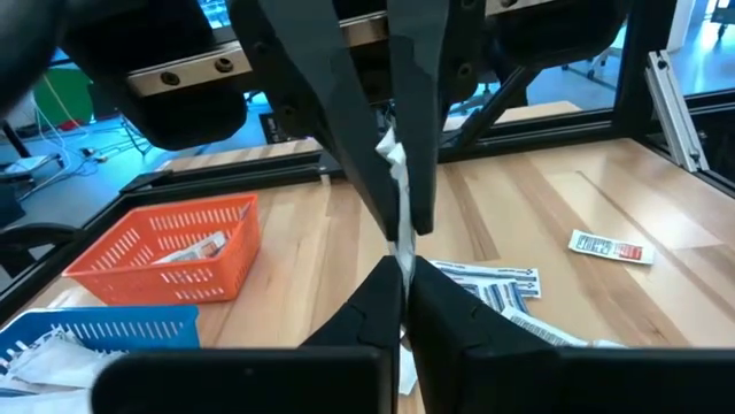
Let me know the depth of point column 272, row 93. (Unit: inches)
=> 4.4 inches
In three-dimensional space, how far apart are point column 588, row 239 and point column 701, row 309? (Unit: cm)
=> 9.6 centimeters
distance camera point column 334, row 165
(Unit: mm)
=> 541 millimeters
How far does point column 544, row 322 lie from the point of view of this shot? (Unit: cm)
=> 27.1 centimeters
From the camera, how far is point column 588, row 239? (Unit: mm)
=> 339 millimeters
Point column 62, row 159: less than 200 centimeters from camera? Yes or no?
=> no
